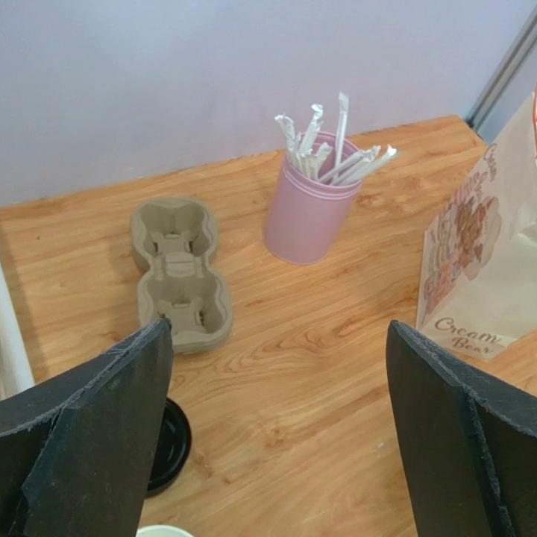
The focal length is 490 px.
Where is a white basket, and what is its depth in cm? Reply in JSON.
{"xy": [13, 370], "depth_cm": 42.6}
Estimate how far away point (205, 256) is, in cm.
59.5
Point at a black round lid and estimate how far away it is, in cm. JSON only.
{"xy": [172, 452], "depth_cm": 44.4}
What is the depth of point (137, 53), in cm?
56.7
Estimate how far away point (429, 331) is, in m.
0.65
